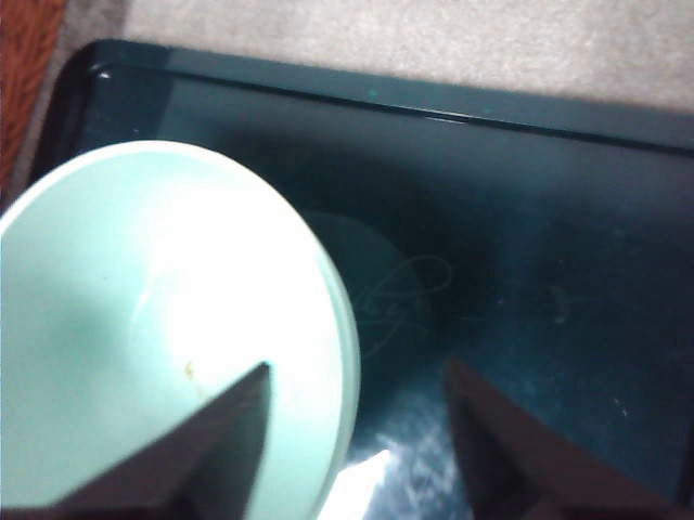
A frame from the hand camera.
How far should I advance the hand so its fingertips are level with the glossy black tray near (519, 216)?
4.4 centimetres

Relative to my fingertips, how far to the side is the bowl near (163, 326)?
left by 6.9 centimetres

I'm trying to aim at the glossy black tray near (519, 216) — tell me the sideways and up/down shift.
right by 5.1 centimetres / up by 2.9 centimetres

Would the hand remain short of the bowl near (163, 326) following a 6.3 centimetres forward move along its axis?
no

